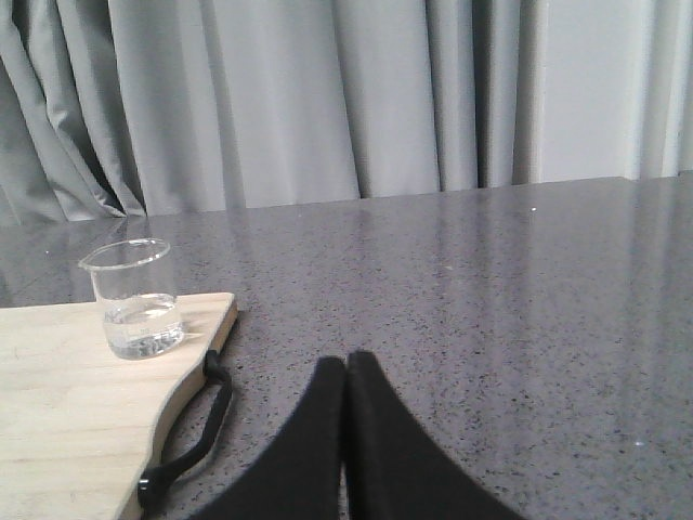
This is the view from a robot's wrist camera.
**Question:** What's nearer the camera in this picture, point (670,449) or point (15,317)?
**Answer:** point (670,449)

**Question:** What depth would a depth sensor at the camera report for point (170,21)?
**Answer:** roughly 67.2cm

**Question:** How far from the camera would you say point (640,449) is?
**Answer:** roughly 24.0cm

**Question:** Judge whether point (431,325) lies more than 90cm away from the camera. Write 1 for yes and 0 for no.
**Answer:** 0

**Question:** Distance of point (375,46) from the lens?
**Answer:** roughly 66.8cm

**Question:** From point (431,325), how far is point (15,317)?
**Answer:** roughly 30.2cm

